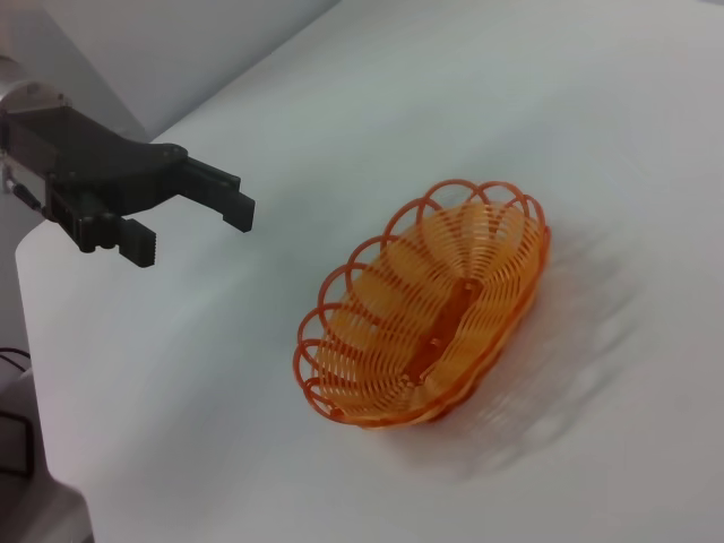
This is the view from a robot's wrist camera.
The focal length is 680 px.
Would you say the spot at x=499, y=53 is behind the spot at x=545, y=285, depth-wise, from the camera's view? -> yep
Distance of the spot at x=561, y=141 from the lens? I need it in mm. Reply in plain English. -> The spot at x=561, y=141 sits about 515 millimetres away.
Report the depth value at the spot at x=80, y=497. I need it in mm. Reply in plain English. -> I'd say 519 millimetres.
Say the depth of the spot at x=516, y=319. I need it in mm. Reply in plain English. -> Looks like 392 millimetres.
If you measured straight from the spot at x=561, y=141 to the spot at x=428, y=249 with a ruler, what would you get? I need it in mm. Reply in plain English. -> It's about 147 millimetres.
